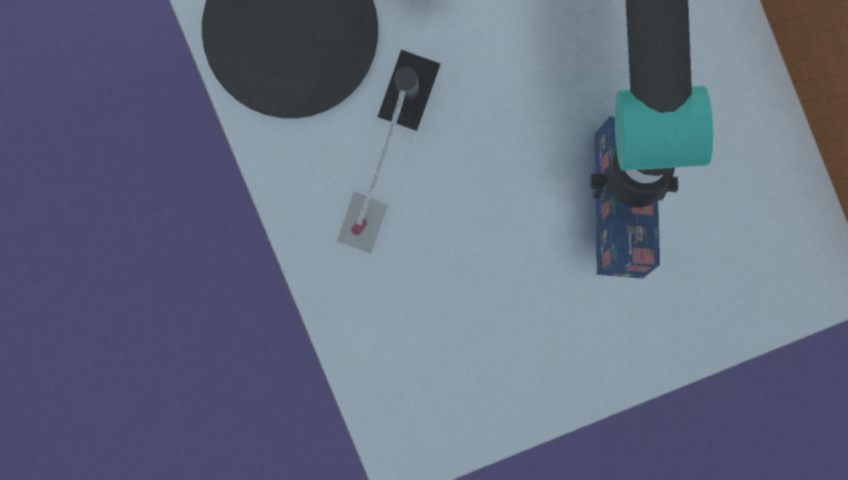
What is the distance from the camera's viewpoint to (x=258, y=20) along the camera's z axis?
94.44 inches

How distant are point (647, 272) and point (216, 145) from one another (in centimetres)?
114.5

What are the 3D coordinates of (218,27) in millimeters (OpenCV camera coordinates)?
(-309, -319, 2391)

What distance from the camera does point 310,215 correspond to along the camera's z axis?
2.420 meters

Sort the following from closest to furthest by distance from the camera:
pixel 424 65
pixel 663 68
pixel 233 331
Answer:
pixel 663 68 → pixel 424 65 → pixel 233 331

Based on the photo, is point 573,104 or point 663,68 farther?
point 573,104

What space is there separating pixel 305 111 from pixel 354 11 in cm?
16.7

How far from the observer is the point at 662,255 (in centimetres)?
242.4

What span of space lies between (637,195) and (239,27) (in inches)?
26.73

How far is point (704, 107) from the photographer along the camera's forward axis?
77.27 inches

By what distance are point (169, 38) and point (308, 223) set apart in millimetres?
817

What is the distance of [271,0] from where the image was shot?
2.397 m

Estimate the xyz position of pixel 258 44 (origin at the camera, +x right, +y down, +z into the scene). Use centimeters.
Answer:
(-25.0, -29.5, 240.1)

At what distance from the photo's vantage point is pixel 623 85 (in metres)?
2.409

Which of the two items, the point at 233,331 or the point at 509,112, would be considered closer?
the point at 509,112

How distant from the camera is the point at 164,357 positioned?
3.116 metres

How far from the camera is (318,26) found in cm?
239.9

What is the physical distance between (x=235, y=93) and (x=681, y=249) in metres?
0.716

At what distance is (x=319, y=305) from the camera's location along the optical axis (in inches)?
95.61

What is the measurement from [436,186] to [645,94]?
0.532m

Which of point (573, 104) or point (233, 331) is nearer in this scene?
point (573, 104)

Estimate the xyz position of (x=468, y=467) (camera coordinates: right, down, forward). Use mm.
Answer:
(68, 350, 2443)

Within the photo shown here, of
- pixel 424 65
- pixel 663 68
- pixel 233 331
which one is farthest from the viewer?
pixel 233 331
